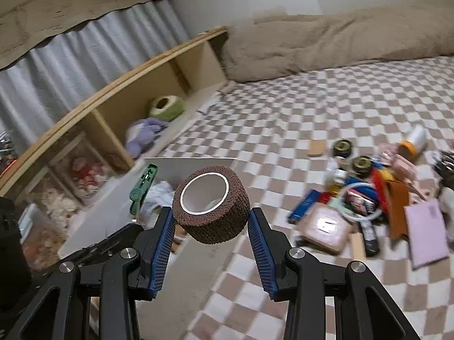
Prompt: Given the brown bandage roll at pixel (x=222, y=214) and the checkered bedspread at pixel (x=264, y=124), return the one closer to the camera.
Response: The brown bandage roll

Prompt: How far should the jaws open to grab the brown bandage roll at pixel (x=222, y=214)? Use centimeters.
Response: Roughly 3.8 cm

